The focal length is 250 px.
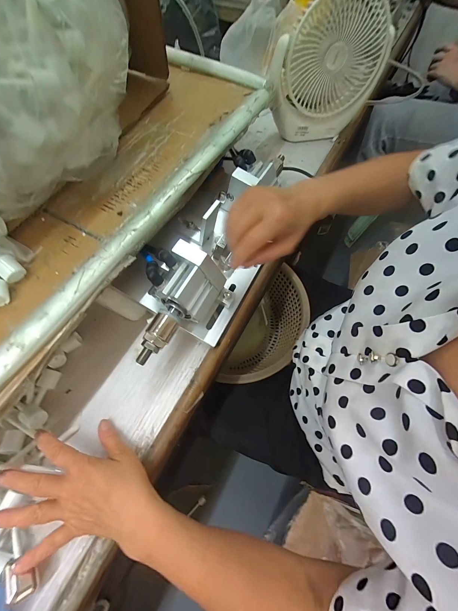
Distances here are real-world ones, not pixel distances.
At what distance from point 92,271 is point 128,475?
206 mm

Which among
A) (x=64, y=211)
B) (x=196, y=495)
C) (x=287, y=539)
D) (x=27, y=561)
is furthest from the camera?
(x=196, y=495)

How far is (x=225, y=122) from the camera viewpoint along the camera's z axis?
34.4 cm

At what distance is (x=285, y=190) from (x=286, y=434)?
1.244 ft

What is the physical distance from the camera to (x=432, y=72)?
0.630 meters

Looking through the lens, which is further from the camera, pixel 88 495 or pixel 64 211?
pixel 64 211

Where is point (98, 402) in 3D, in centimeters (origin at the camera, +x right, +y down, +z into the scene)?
(-16.6, 12.1, 30.8)

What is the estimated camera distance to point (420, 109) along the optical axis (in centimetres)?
64.2

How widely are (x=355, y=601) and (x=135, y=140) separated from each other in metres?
0.537

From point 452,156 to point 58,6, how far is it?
379mm

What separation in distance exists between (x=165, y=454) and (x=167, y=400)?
0.190 feet

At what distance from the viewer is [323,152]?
1.641ft

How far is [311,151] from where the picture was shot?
19.80 inches

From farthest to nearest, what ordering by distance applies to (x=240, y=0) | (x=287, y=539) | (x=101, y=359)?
(x=240, y=0) → (x=287, y=539) → (x=101, y=359)

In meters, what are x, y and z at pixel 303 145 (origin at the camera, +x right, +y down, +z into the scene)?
(0.151, -0.329, 0.503)

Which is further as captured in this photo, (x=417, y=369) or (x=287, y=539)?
(x=287, y=539)

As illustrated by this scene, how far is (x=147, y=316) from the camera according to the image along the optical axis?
346mm

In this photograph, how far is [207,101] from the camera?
407 millimetres

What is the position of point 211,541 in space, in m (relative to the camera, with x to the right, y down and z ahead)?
(-0.017, 0.214, 0.233)

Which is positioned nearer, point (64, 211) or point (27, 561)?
point (27, 561)

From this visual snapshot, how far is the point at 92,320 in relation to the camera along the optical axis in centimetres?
34.9

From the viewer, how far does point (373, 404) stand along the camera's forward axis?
21.6 cm

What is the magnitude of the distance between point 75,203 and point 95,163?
66mm
